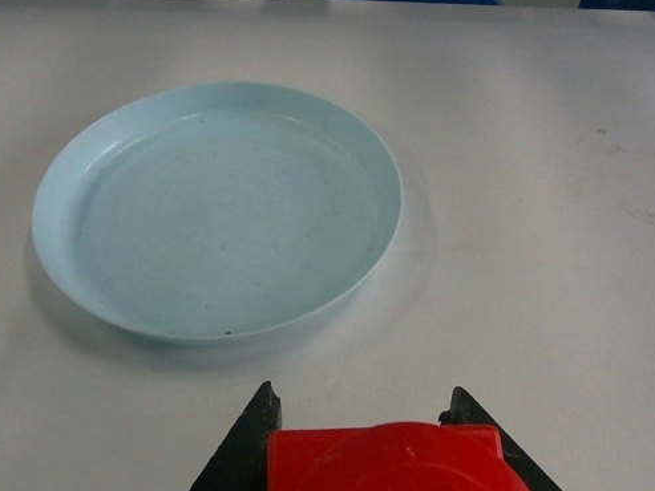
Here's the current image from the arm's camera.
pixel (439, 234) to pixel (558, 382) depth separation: 0.055 meters
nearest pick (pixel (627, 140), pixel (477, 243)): Pixel (477, 243)
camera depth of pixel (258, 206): 0.287 meters
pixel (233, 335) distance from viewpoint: 0.220 meters
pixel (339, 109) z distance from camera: 0.318 meters
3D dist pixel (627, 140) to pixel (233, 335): 0.286 meters
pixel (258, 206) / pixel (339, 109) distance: 0.080 meters
